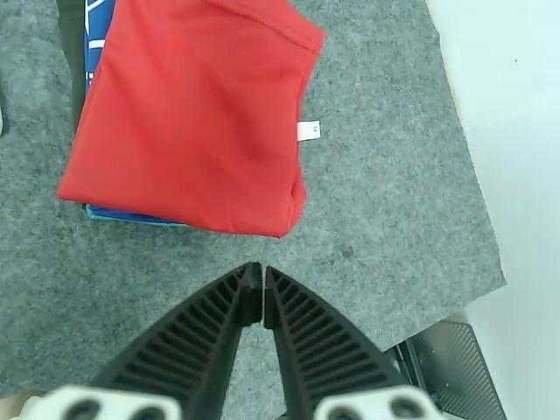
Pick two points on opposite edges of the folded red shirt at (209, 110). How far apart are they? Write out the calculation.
Real size: about 13.5 cm
Edges: (86, 96), (298, 121)
Size in the image = sqrt((298 - 86)^2 + (121 - 96)^2) = 213 px
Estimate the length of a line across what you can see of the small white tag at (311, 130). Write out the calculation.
Real size: about 1.6 cm
Edges: (297, 131), (321, 130)
Size in the image = sqrt((321 - 297)^2 + (131 - 130)^2) = 24 px
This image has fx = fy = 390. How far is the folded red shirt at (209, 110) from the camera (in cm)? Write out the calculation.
Depth = focal length * real size / size in the image = 390 * 13.5 / 213 = 24.7 cm
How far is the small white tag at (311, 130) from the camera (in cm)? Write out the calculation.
Depth = focal length * real size / size in the image = 390 * 1.6 / 24 = 26.0 cm
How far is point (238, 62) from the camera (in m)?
0.26
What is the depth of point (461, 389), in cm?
105.0
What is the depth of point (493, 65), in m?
0.43
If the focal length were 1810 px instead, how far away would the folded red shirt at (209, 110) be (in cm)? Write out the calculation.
Depth = focal length * real size / size in the image = 1810 * 13.5 / 213 = 114.7 cm
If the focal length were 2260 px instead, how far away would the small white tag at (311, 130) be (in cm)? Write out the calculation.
Depth = focal length * real size / size in the image = 2260 * 1.6 / 24 = 150.7 cm
